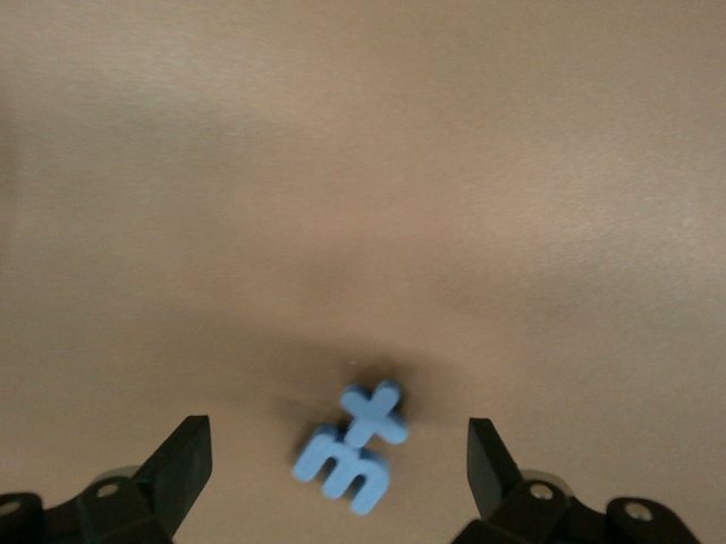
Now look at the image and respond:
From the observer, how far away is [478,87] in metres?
0.15

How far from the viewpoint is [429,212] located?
0.528ft

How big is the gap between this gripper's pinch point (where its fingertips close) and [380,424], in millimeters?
17

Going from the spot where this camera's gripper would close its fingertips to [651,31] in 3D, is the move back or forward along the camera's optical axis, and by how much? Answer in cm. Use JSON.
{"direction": "back", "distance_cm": 1.8}

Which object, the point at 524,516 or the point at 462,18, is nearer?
the point at 524,516

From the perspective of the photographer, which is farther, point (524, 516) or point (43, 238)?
point (43, 238)

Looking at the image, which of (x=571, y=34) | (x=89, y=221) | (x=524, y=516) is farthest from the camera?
(x=89, y=221)

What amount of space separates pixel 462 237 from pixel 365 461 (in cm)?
9.5

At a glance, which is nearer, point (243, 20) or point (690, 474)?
point (243, 20)

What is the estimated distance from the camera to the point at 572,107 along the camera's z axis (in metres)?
0.15

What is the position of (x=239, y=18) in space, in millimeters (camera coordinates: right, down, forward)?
(-44, -89, 151)

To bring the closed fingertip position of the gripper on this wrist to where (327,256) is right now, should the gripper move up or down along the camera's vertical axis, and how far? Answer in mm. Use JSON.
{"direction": "up", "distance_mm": 70}

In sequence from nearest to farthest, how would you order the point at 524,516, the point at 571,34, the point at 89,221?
1. the point at 524,516
2. the point at 571,34
3. the point at 89,221

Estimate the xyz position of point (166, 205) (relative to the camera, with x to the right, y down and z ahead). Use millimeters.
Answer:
(-75, -27, 165)

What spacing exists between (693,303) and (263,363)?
0.545 ft

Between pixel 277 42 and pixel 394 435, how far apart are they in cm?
15.1

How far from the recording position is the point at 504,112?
0.15 m

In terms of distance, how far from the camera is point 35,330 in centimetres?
17.7

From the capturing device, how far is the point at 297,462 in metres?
0.18

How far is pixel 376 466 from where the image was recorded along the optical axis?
0.17 metres

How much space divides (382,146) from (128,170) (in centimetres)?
9.5

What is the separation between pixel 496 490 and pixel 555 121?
4.78 inches

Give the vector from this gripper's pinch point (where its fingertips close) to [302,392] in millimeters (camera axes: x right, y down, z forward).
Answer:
(-16, -15, 13)

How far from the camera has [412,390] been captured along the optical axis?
6.90 inches

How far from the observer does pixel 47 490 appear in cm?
19.2

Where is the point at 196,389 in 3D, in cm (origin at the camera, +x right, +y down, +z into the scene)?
(-6.9, 4.6, 17.9)

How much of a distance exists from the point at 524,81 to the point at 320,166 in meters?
0.08
